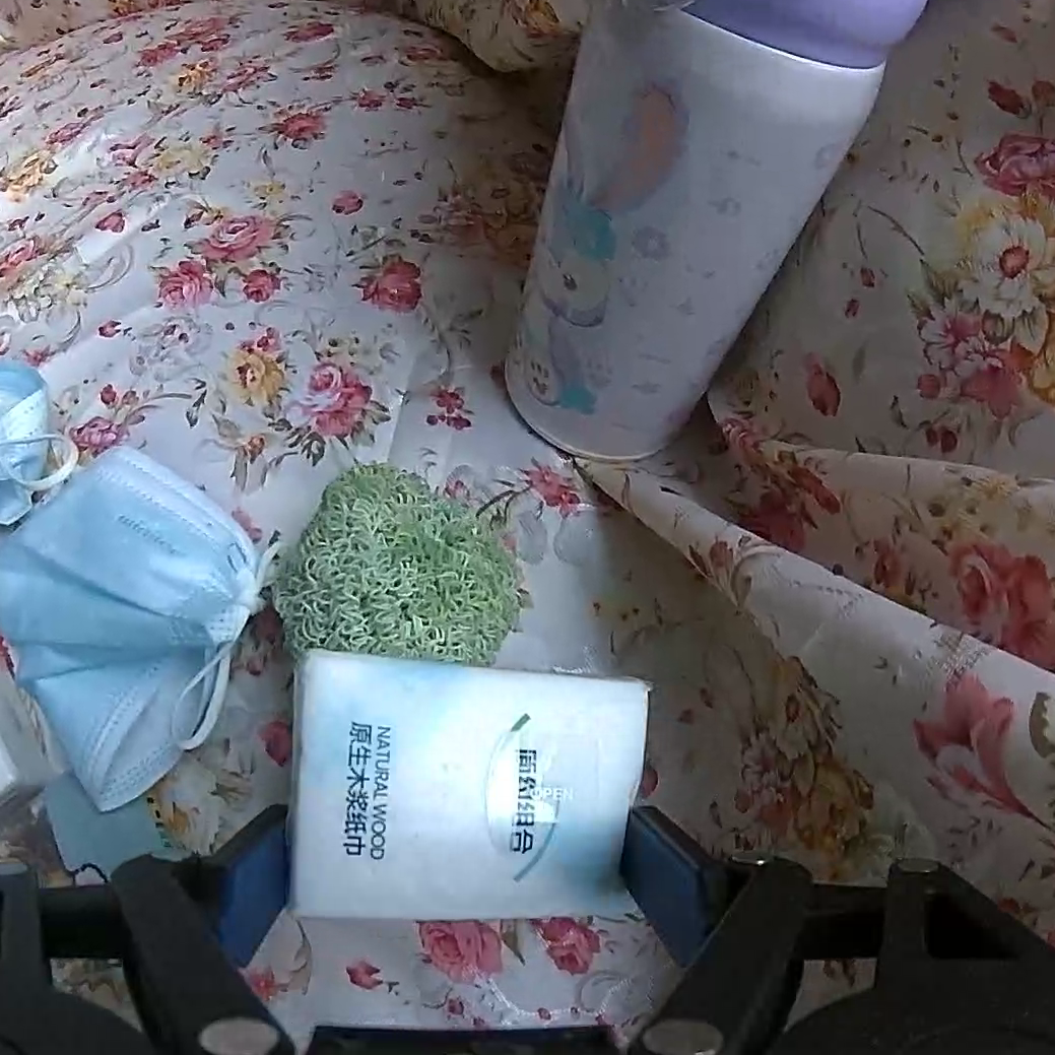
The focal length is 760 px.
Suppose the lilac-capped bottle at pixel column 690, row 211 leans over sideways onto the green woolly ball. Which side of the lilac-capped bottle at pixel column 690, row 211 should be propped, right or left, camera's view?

left

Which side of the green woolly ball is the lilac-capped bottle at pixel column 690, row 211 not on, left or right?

left

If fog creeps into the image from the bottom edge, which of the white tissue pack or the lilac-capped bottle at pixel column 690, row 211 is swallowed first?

the white tissue pack

